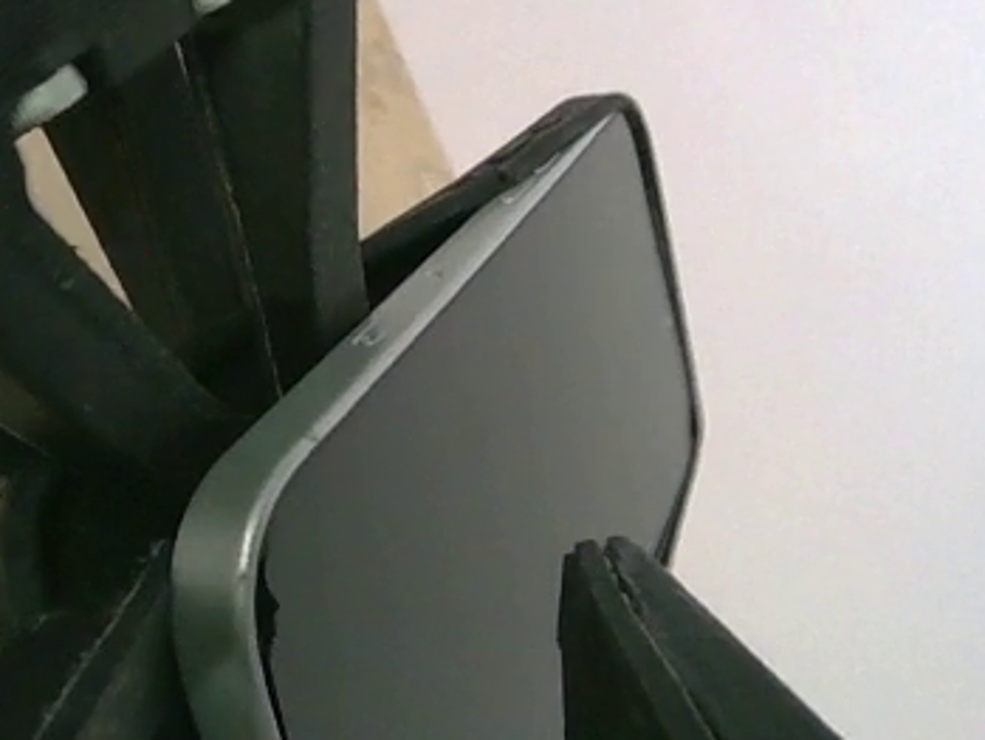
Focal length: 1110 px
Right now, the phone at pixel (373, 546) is 5 millimeters from the gripper tips.
